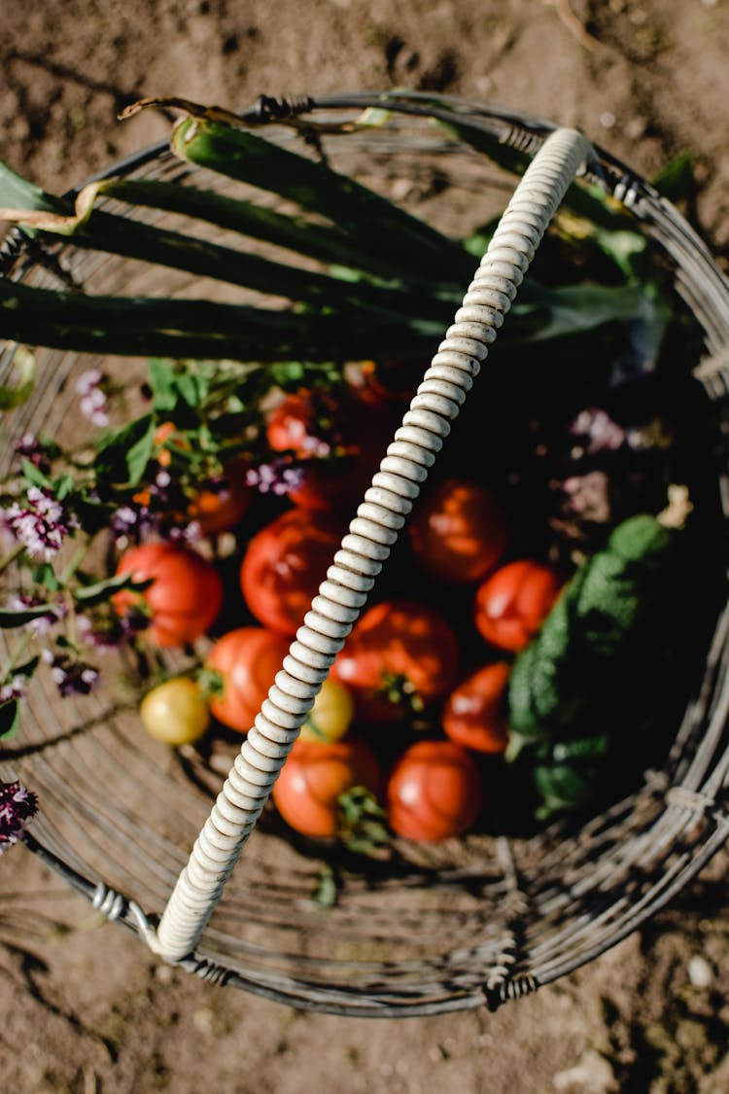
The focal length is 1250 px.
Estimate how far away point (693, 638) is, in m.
0.74
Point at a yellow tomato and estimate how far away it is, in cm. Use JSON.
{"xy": [175, 711], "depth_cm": 71.5}
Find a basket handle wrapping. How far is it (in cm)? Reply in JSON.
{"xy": [367, 543], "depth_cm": 47.6}
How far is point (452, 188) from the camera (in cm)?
79.8
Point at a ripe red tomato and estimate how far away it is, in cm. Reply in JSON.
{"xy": [288, 567], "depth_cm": 69.0}
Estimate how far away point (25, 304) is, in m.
0.52
